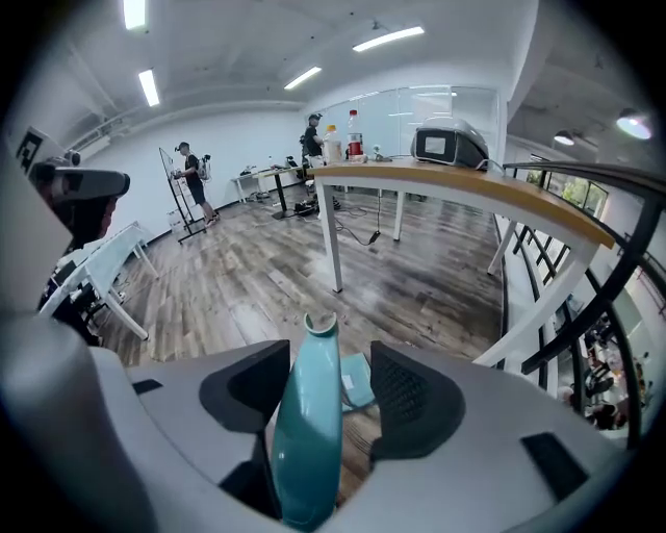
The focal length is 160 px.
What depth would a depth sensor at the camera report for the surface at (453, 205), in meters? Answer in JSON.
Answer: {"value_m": 2.47}
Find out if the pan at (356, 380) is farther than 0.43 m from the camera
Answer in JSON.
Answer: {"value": true}
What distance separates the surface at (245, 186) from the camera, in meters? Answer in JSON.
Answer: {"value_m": 4.11}
